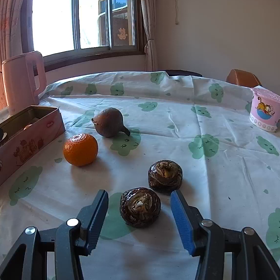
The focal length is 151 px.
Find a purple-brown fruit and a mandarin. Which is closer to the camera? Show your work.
Purple-brown fruit: pixel (110, 122), depth ≈ 21.5 cm
Mandarin: pixel (80, 149), depth ≈ 17.0 cm
Comparison: 17.0 < 21.5
Closer: mandarin
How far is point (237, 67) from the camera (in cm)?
162.2
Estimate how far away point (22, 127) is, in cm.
29.3
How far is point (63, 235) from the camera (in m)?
0.062
